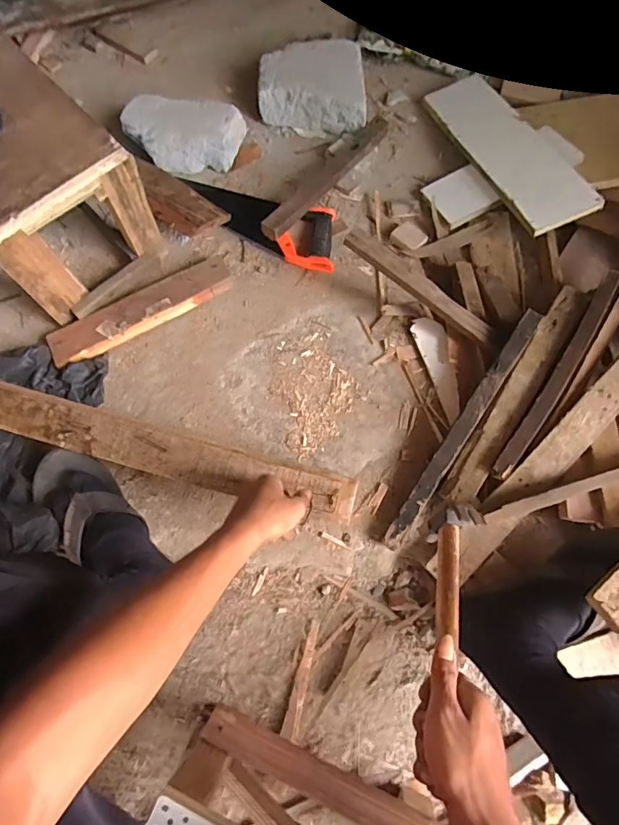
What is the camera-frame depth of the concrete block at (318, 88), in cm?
93.2
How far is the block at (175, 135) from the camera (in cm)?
88.8
